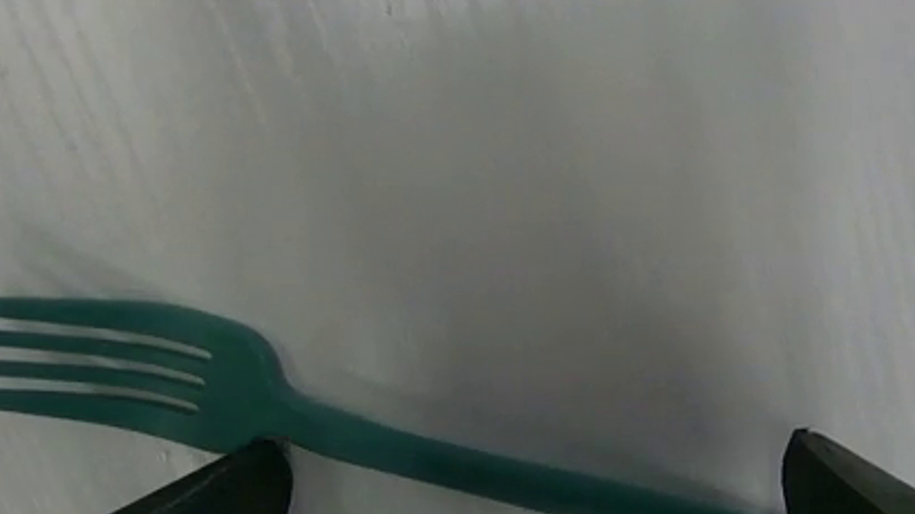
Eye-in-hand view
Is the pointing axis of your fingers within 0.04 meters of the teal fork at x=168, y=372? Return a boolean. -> False
